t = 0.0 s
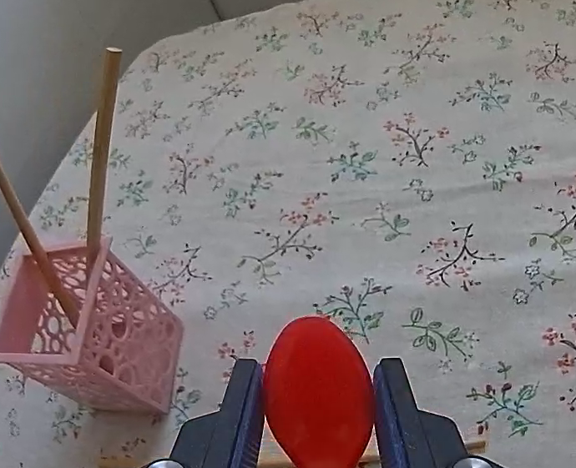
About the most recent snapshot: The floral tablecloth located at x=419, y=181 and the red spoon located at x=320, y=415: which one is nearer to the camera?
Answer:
The red spoon.
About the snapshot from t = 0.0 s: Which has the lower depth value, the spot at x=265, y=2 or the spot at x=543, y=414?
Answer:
The spot at x=543, y=414.
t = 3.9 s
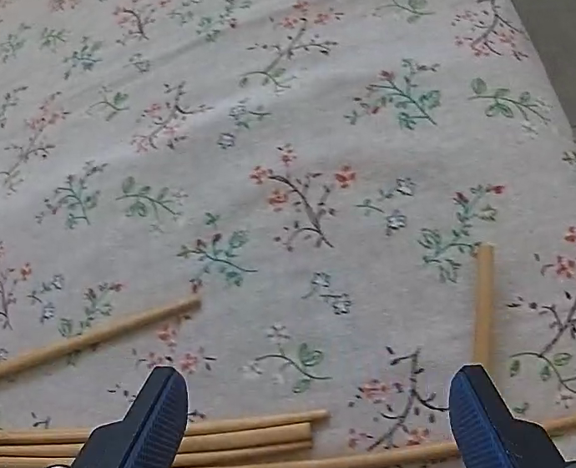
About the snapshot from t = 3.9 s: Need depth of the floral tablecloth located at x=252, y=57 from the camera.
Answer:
Roughly 30.7 cm.
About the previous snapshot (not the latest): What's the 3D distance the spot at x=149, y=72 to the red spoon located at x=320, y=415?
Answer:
Roughly 55.7 cm.
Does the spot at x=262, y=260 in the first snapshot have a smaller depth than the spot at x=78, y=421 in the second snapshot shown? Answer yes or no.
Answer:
No.
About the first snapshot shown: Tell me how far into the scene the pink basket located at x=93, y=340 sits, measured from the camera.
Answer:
Roughly 25.8 cm.
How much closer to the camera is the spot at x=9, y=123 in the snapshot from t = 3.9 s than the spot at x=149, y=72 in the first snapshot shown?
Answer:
22.4 cm.
